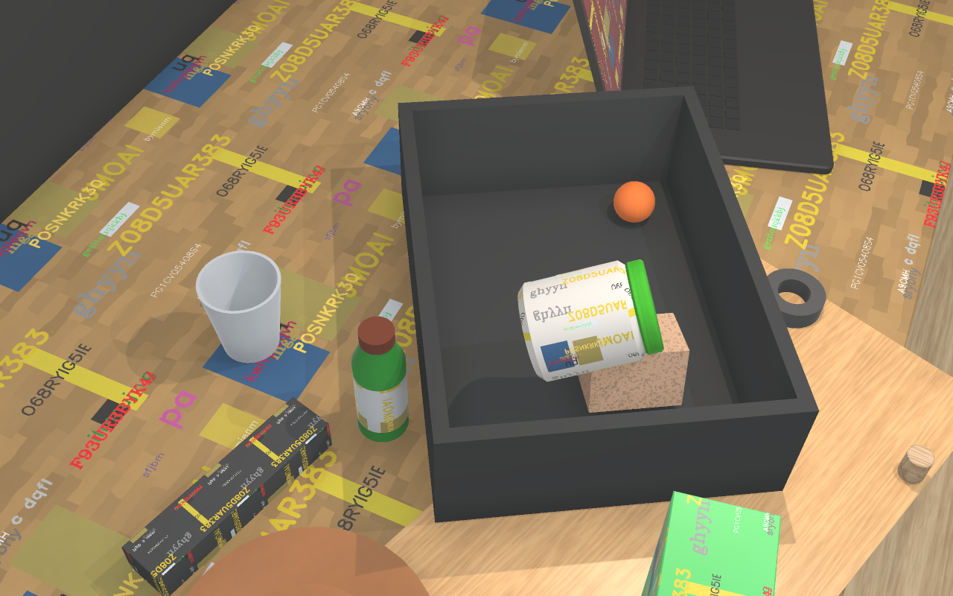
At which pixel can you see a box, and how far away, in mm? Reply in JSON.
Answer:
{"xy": [227, 497], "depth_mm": 876}

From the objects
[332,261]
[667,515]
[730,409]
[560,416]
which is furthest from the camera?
[332,261]

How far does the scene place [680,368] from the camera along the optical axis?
0.939 m

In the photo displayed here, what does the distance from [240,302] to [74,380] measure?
16.5 cm

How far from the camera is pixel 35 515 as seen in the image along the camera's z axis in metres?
0.900

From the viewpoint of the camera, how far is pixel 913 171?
3.936 feet

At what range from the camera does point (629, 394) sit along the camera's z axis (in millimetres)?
951

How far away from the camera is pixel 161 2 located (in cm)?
124.3

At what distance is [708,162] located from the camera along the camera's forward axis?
3.354 feet

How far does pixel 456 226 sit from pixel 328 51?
340 mm

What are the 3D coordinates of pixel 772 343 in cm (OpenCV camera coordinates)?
(24.4, 3.7, 89.0)

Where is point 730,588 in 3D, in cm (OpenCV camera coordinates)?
(14.4, 16.5, 61.4)

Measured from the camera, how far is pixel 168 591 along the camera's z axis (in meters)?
0.850

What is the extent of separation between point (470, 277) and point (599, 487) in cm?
27.9

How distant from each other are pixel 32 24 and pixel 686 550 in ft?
2.704

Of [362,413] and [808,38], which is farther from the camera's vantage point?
[808,38]

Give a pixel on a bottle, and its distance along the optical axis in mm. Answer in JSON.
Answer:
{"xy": [380, 381], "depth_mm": 886}

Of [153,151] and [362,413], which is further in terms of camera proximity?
[153,151]

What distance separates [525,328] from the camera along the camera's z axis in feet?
2.837
